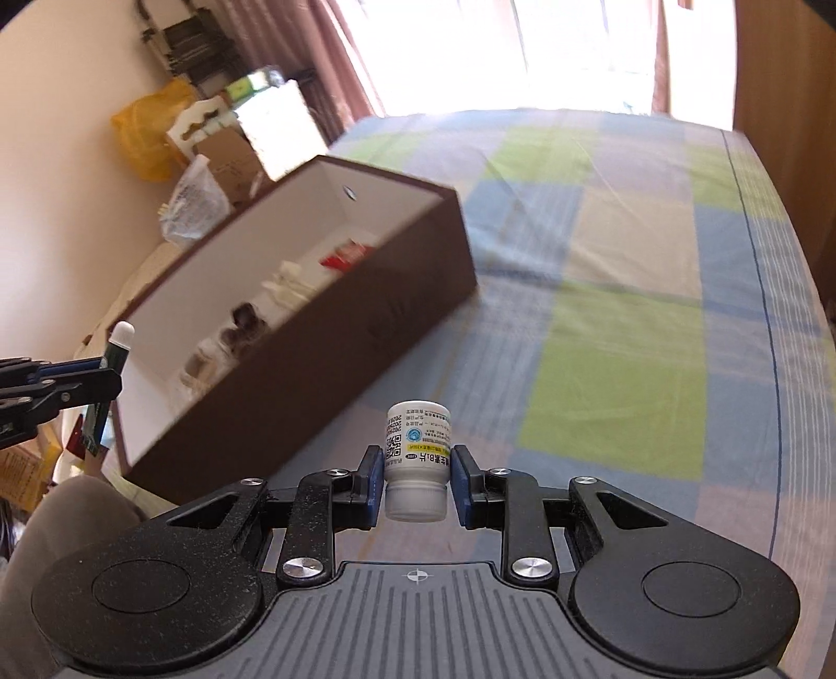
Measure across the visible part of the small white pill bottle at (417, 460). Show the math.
Physical span ≈ 4.4 cm
Endpoints: (414, 522), (420, 400)
Apparent span = √((420 − 414)² + (522 − 400)²) = 122 px
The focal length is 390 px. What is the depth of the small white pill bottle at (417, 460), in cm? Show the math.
Distance = focal length × physical span / apparent span = 390 × 4.4 / 122 = 14.1 cm
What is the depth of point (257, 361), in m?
0.25
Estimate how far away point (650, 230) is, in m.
0.36
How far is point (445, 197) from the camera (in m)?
0.29
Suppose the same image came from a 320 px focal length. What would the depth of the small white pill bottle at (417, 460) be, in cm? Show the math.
Distance = focal length × physical span / apparent span = 320 × 4.4 / 122 = 11.5 cm
